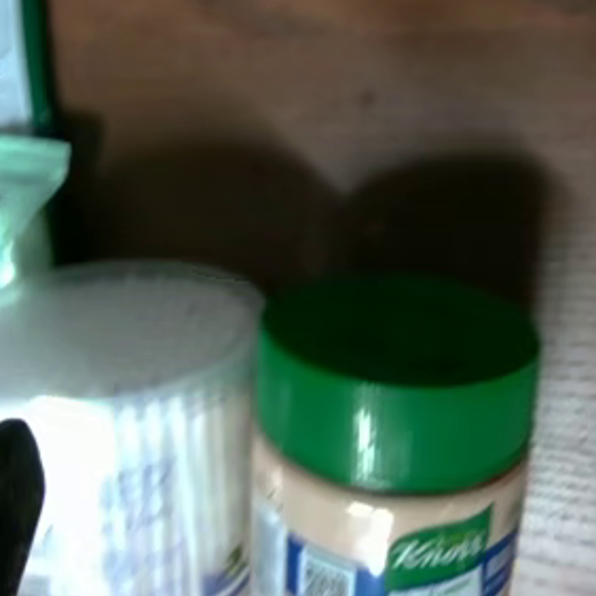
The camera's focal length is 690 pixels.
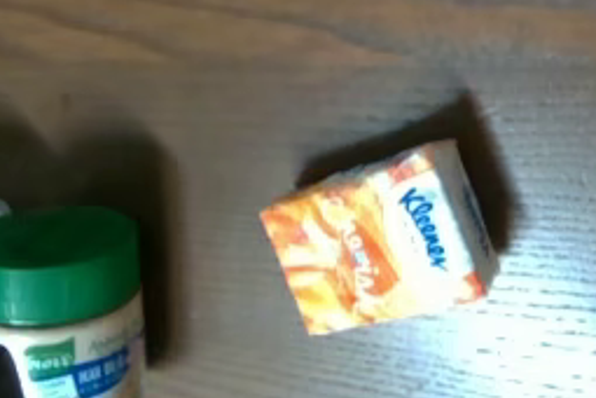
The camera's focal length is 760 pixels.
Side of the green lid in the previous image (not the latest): right.
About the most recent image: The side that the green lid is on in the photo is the left.
